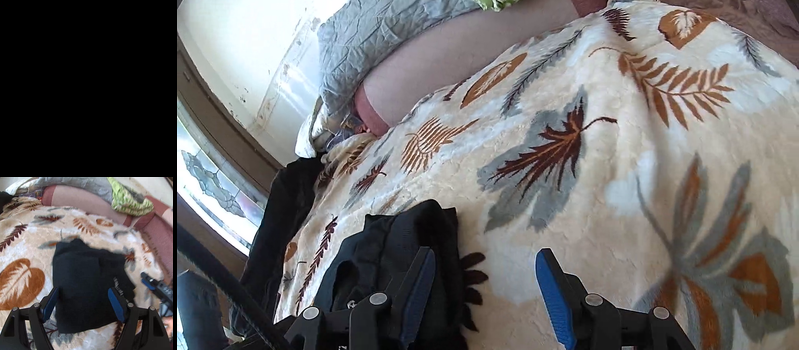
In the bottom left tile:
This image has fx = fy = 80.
the leaf-print blanket at pixel x=17, y=251 camera depth - 16 cm
the spot at pixel x=65, y=330 depth from viewpoint - 9 cm
camera-to-black pants at pixel x=84, y=278 distance - 13 cm
depth difference (the spot at pixel x=141, y=228 farther than the spot at pixel x=85, y=219) - 25 cm
depth to the spot at pixel x=21, y=229 - 20 cm
nearer item, the spot at pixel x=133, y=237 vs the spot at pixel x=98, y=304 - the spot at pixel x=98, y=304
